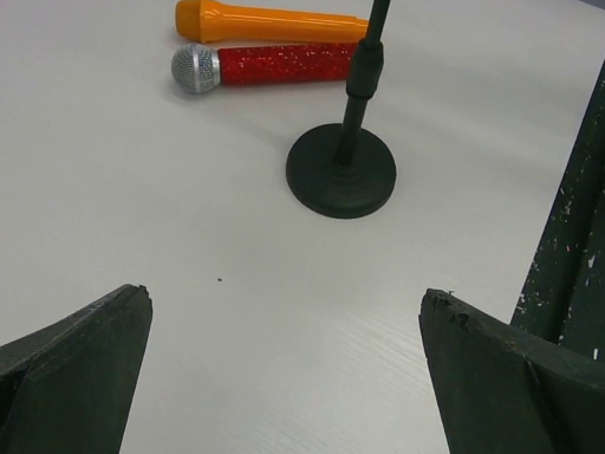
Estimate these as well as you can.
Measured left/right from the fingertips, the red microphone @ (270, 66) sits two centimetres to the left.
